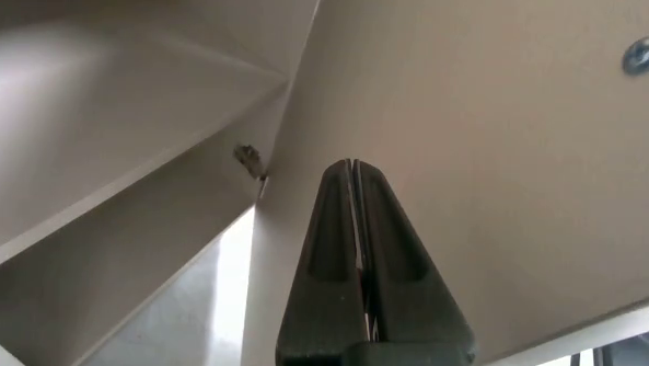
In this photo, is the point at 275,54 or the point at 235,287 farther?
the point at 235,287

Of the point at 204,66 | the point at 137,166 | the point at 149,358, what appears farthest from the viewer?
the point at 149,358

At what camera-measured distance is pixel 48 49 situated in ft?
1.225

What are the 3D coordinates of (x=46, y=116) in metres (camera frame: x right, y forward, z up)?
(-0.252, 0.320, 0.060)

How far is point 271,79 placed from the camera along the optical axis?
1.550ft

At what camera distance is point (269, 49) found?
0.481 metres

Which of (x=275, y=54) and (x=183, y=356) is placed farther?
(x=183, y=356)

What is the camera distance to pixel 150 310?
0.615 m

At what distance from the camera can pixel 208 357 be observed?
1.972 ft

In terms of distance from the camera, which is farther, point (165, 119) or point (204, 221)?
point (204, 221)

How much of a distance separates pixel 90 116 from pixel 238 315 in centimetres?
45.5

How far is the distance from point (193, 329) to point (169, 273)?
144mm

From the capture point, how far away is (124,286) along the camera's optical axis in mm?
506

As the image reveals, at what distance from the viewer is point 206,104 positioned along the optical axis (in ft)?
1.314

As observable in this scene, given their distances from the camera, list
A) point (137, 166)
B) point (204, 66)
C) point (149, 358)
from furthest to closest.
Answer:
1. point (149, 358)
2. point (204, 66)
3. point (137, 166)

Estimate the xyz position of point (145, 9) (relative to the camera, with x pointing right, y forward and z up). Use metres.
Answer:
(-0.239, 0.473, 0.231)

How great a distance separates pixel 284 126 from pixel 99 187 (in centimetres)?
30.0

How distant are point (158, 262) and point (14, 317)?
0.176m

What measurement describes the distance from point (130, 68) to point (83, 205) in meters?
0.184

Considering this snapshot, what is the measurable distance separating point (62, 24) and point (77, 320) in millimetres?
367

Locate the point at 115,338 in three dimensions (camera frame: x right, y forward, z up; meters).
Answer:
(-0.343, 0.572, -0.255)

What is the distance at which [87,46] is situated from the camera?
0.394m

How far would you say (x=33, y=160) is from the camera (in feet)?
0.948
